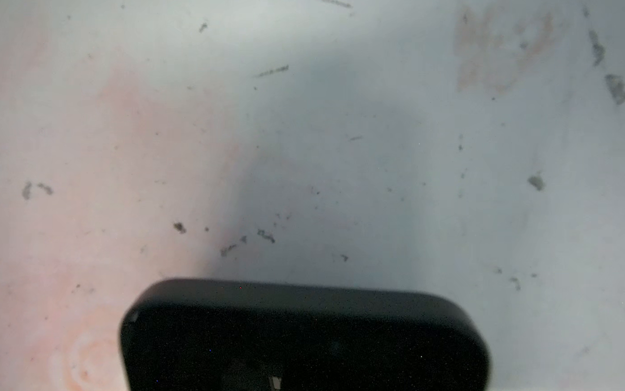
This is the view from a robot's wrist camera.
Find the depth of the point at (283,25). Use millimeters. About 86 mm.
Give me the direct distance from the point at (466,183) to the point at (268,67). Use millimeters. About 67 mm.
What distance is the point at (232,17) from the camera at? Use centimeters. About 8.5 cm.
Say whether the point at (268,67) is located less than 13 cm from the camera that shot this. Yes.
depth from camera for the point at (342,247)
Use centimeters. About 9.5 cm.
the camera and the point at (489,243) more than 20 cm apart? No.
